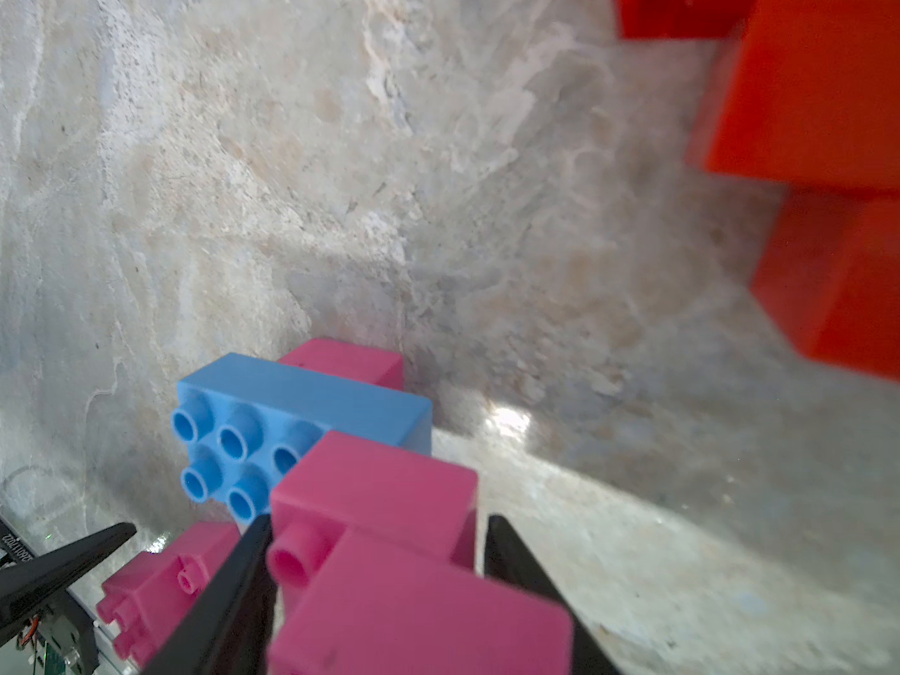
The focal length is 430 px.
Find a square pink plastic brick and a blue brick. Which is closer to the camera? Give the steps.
Square pink plastic brick: at (366, 486), depth ≈ 7.6 cm
Blue brick: at (259, 408), depth ≈ 10.0 cm
Compare the depths: 7.6 < 10.0
Answer: square pink plastic brick
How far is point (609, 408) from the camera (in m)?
0.098
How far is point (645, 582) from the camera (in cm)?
10.4
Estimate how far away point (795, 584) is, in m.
0.088
